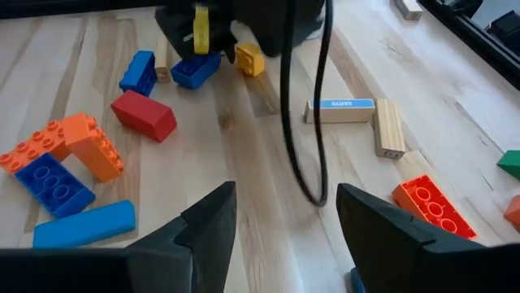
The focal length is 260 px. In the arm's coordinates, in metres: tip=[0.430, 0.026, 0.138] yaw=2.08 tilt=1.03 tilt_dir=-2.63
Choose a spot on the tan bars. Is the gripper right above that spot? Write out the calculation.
Tan bars: at (388, 126)
Going straight down, the gripper lands at: (277, 273)
Offset right in the picture ≈ 0.126 m
Offset up in the picture ≈ 0.147 m
Picture right, in the arm's axes = (cos(yaw), sin(yaw)) = (cos(2.08), sin(2.08)) = (-0.487, 0.873)
Picture up, in the arm's axes = (-sin(yaw), cos(yaw)) = (-0.873, -0.487)
Move = offset right × picture right + offset up × picture up = 0.126 × (-0.487, 0.873) + 0.147 × (-0.873, -0.487) = (-0.190, 0.038) m
Goal = tip + move = (0.430, 0.026) + (-0.190, 0.038) = (0.240, 0.064) m
Length of the move = √((-0.190)² + 0.038²) = 0.194 m
Lined up (within 0.02 m)? 0.194 ≥ 0.02, so no
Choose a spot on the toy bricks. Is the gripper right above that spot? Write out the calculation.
Toy bricks: at (54, 184)
Going straight down, the gripper lands at: (277, 273)
Offset right in the picture ≈ -0.205 m
Offset up in the picture ≈ 0.068 m
Picture right, in the arm's axes = (cos(yaw), sin(yaw)) = (cos(2.08), sin(2.08)) = (-0.487, 0.873)
Picture up, in the arm's axes = (-sin(yaw), cos(yaw)) = (-0.873, -0.487)
Move = offset right × picture right + offset up × picture up = -0.205 × (-0.487, 0.873) + 0.068 × (-0.873, -0.487) = (0.040, -0.212) m
Goal = tip + move = (0.430, 0.026) + (0.040, -0.212) = (0.470, -0.186) m
Length of the move = √(0.040² + (-0.212)²) = 0.216 m
Lined up (within 0.02 m)? 0.216 ≥ 0.02, so no
